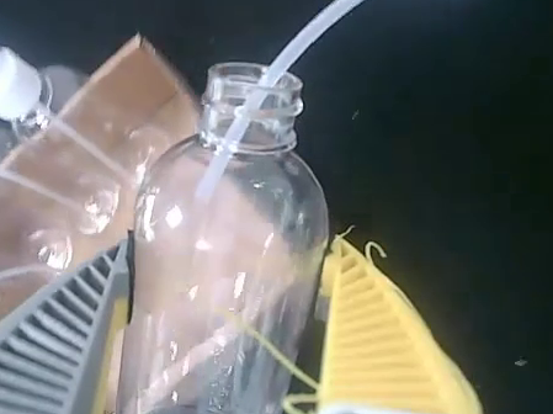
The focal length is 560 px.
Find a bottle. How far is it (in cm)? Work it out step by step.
Position in the image: (221, 259)
Edges: (134, 261), (317, 279)
Size in pixels = √((317 − 134)² + (279 − 261)²) = 184 px
True size ≈ 4.0 cm
Depth = focal length × true size ÷ size in pixels = 560 × 4.0 ÷ 184 = 12.2 cm
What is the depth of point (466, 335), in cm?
23.5
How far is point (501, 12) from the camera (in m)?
0.263
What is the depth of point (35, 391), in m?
0.083
